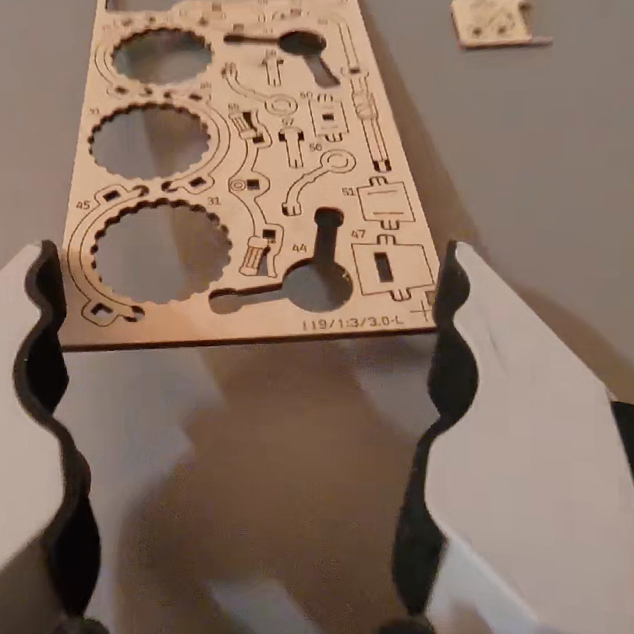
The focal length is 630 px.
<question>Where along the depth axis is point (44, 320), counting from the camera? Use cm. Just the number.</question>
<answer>10.0</answer>
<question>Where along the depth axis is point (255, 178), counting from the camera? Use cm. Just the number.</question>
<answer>16.0</answer>
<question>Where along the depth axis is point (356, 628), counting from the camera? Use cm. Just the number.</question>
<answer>15.6</answer>
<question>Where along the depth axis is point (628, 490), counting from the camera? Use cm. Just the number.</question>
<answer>8.1</answer>
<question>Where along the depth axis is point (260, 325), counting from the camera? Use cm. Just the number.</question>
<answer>13.7</answer>
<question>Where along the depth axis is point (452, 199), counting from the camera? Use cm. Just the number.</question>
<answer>20.4</answer>
